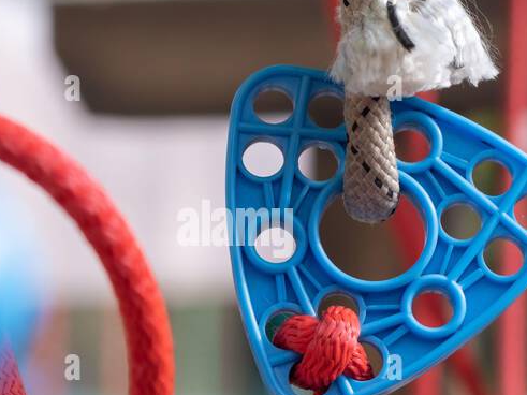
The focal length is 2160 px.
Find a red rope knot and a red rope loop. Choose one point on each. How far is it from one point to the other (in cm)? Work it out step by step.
Red rope knot: at (324, 347), depth ≈ 69.6 cm
Red rope loop: at (131, 310), depth ≈ 65.1 cm
Offset across the image ≈ 6.1 cm
Depth offset = 69.6 - 65.1 = 4.5 cm
Distance = √(offset across the image² + depth offset²) = √(6.1² + 4.5²) = 7.6 cm
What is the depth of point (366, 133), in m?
0.702
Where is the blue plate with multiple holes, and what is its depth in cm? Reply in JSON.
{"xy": [435, 185], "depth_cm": 72.3}
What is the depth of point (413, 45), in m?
0.681
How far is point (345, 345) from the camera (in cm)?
69.5
